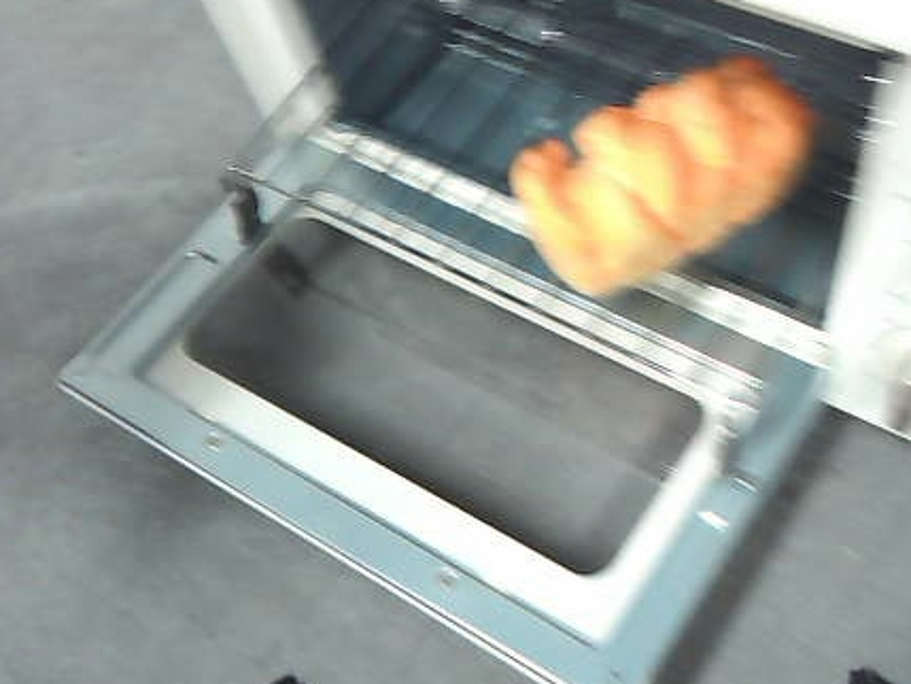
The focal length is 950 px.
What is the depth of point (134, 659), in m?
0.41
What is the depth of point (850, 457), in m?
0.41
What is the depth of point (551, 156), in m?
0.36
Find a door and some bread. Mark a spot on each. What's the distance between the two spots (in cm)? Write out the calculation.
Door: pixel (370, 525), depth ≈ 39.2 cm
Bread: pixel (665, 164), depth ≈ 33.8 cm
Gap across the image ≈ 17.4 cm
Depth gap = 39.2 − 33.8 = 5.4 cm
Total distance = √(gap across the image² + depth gap²) = √(17.4² + 5.4²) = 18.2 cm
